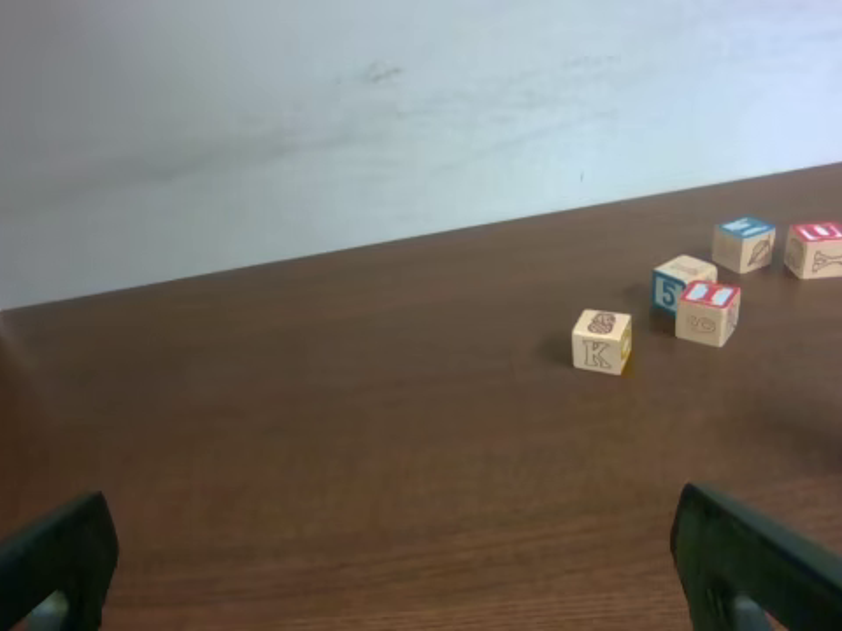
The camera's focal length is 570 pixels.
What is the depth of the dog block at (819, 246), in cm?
42.2
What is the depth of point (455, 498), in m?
0.310
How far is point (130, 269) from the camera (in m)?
0.662
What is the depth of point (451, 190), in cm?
60.3
